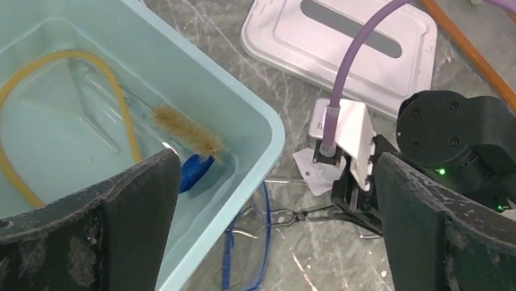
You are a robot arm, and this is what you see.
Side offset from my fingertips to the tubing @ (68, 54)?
24.3 cm left

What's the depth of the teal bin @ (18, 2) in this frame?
~35.0 cm

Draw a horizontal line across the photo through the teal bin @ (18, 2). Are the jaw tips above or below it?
below

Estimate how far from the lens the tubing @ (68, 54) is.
~42.2 cm

